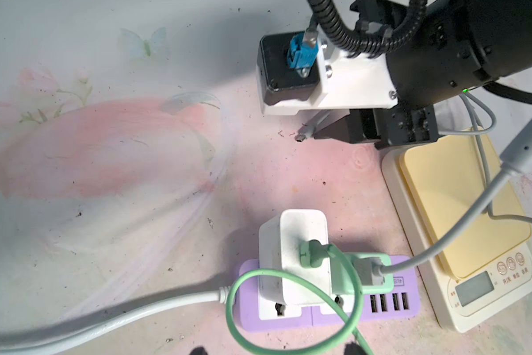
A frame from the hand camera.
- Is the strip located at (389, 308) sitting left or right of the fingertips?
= right
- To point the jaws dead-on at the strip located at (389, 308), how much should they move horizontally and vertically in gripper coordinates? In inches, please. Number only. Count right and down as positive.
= [3.7, 4.4]
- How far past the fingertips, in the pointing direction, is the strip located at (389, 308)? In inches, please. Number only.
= 4.5
